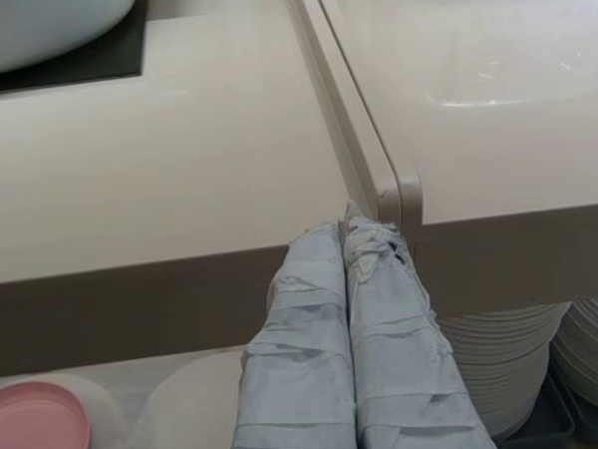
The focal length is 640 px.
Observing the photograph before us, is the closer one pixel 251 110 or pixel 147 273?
pixel 147 273

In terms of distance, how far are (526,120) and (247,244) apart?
245 mm

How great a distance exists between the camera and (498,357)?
680 millimetres

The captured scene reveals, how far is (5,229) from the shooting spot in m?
0.427

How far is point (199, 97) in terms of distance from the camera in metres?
0.557

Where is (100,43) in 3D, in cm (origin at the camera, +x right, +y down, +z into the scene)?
(-20.1, -18.1, 65.2)

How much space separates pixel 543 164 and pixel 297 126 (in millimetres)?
185

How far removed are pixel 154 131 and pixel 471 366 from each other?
0.411 metres

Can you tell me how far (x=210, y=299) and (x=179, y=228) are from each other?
0.165 ft

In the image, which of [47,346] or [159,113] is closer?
[47,346]

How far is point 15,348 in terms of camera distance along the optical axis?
1.394ft

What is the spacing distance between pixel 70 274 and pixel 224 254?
96 mm

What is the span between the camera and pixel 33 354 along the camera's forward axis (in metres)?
0.434

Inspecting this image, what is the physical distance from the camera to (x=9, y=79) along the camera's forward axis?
60.6 centimetres

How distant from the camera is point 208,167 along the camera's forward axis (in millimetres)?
471

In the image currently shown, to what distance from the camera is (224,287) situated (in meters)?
0.411

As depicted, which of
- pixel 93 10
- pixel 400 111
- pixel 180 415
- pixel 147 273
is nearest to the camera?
pixel 147 273

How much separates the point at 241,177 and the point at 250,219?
0.162 feet

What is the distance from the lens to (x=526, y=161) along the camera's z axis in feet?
1.488

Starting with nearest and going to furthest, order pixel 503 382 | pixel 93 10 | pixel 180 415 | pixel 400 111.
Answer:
pixel 400 111
pixel 93 10
pixel 503 382
pixel 180 415

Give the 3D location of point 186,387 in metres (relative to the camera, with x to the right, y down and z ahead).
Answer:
(-0.146, 0.211, 0.811)

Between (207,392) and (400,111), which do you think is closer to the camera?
(400,111)

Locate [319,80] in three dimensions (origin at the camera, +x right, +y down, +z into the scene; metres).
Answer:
(0.017, -0.124, 0.567)
